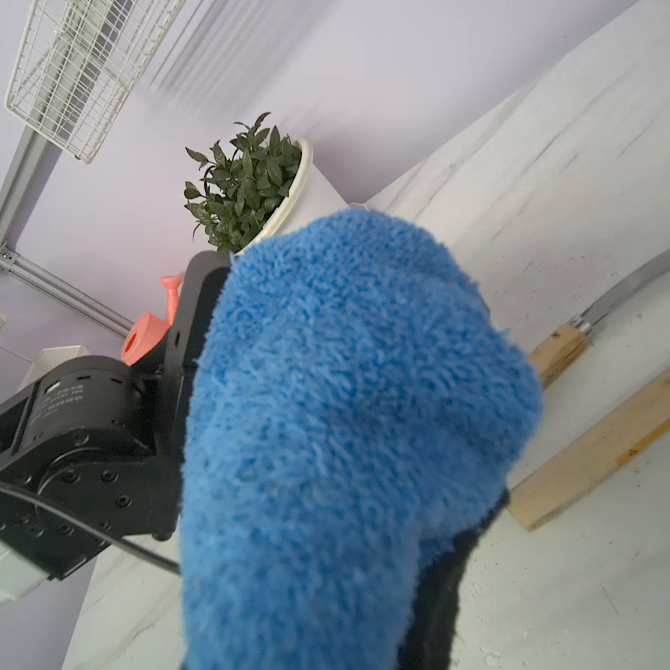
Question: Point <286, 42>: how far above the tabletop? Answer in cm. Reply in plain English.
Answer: Measured up from the tabletop, point <286, 42> is at 20.4 cm.

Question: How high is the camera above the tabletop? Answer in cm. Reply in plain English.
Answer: The camera is 29.3 cm above the tabletop.

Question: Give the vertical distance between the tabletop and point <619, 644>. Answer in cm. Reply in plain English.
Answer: Measured up from the tabletop, point <619, 644> is at 0.0 cm.

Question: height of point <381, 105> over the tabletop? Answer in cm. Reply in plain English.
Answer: Measured up from the tabletop, point <381, 105> is at 7.8 cm.

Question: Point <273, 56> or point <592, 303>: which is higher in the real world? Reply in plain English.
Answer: The one that's higher is point <273, 56>.

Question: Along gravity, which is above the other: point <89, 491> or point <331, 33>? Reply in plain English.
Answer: Of point <89, 491> and point <331, 33>, point <89, 491> is higher.

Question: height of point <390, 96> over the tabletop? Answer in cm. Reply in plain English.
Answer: Measured up from the tabletop, point <390, 96> is at 7.9 cm.

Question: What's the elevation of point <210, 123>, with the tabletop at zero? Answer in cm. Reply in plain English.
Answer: Relative to the tabletop, the height of point <210, 123> is 21.4 cm.

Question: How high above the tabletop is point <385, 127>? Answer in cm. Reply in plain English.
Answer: Measured up from the tabletop, point <385, 127> is at 5.3 cm.

